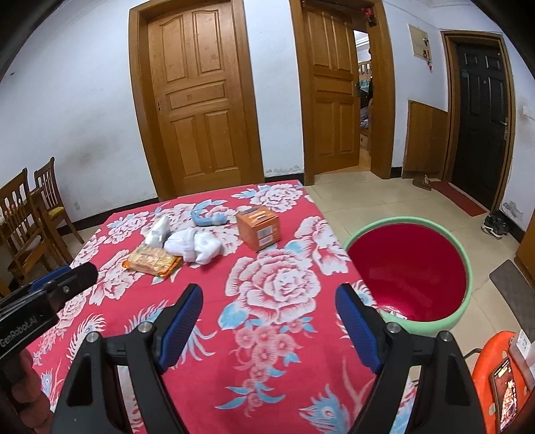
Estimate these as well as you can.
- Ignore everything else; how wide is the orange carton?
- 0.065 meters
- what is distance of the orange snack packet to the camera
- 0.260 meters
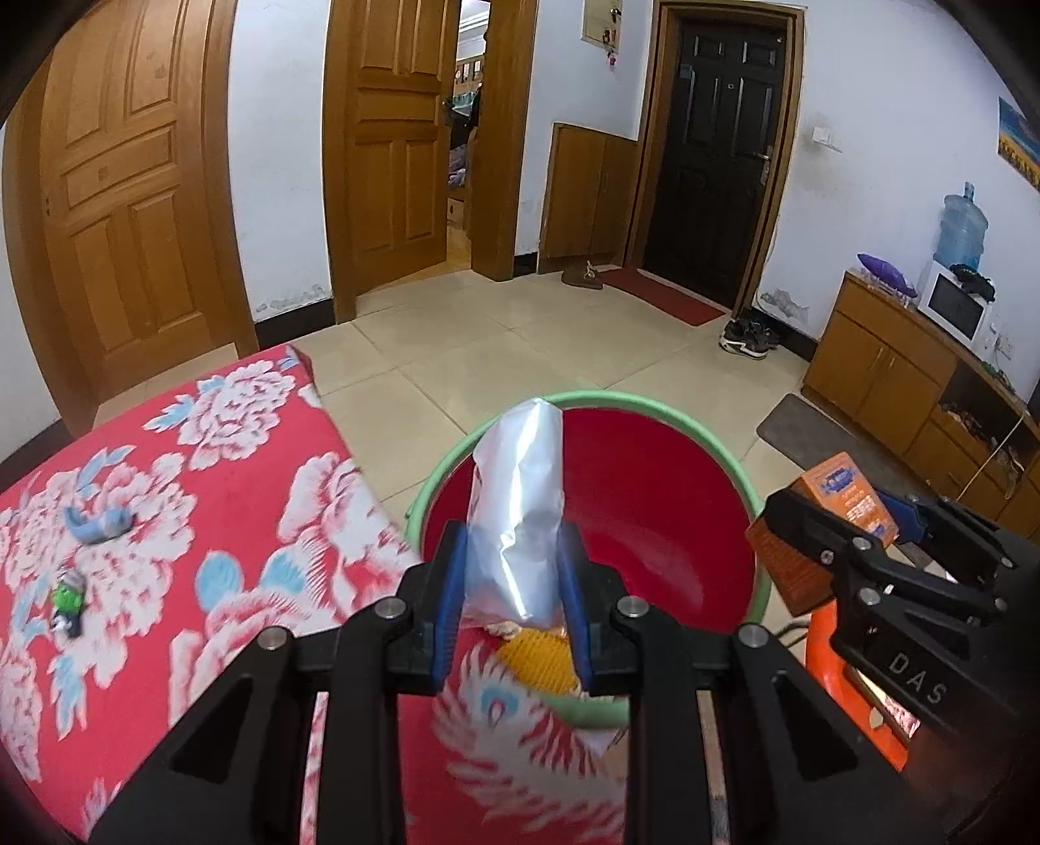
- Ignore everything else; how wide is the silver foil pouch?
- 0.027 meters
- what is distance of the basin to the camera
- 0.238 meters
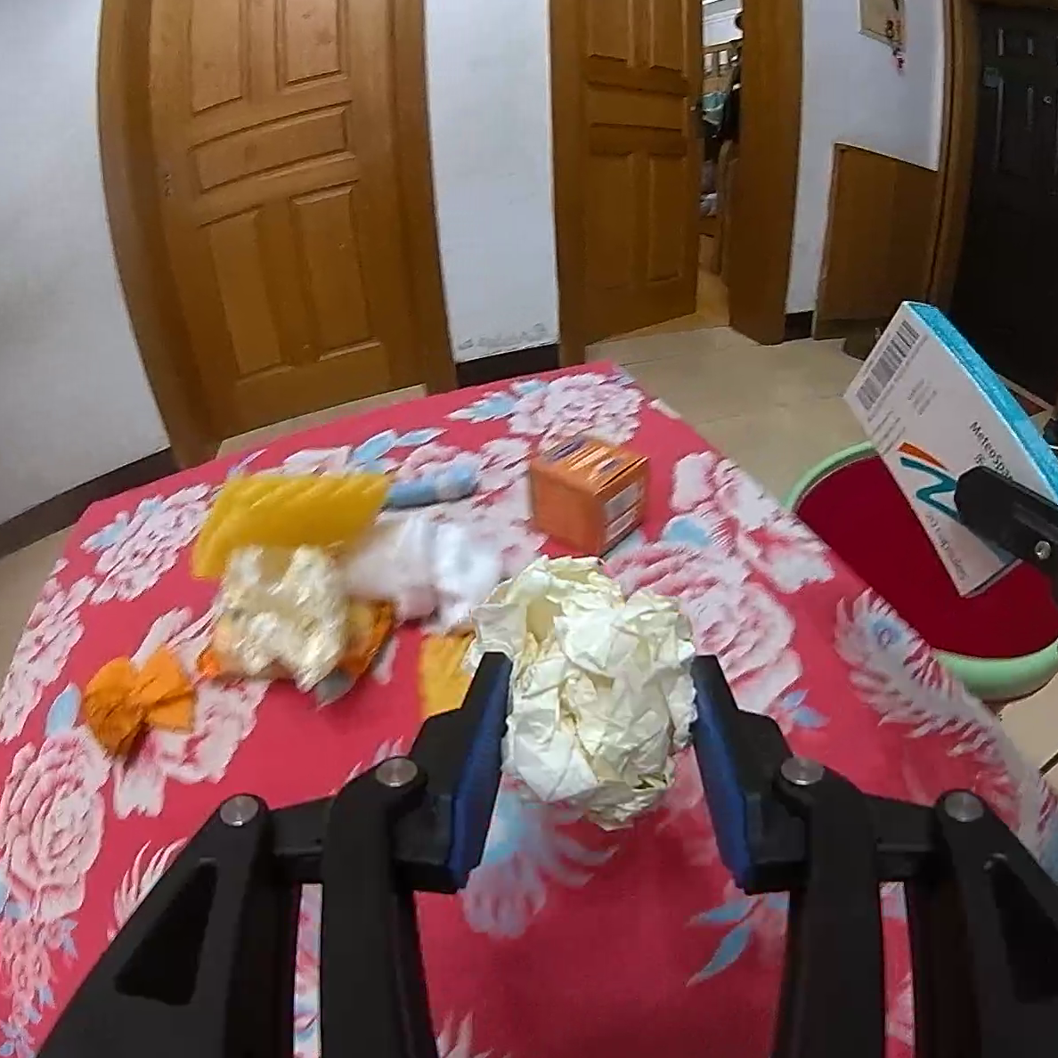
- Ignore everything else; how wide is the crumpled paper ball?
- 0.036 meters
- what is distance of the crumpled paper ball to the camera
- 0.098 meters
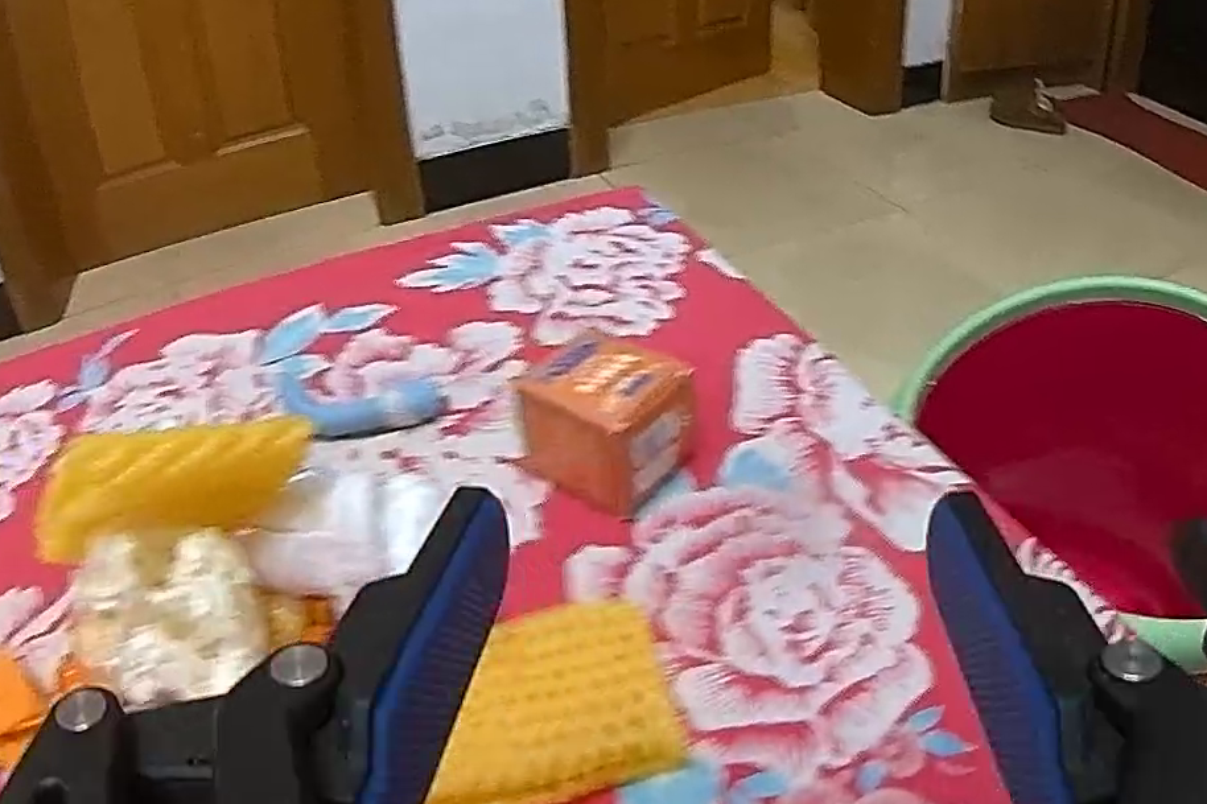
- what is distance of the pale crinkled bag to the camera
- 0.164 meters
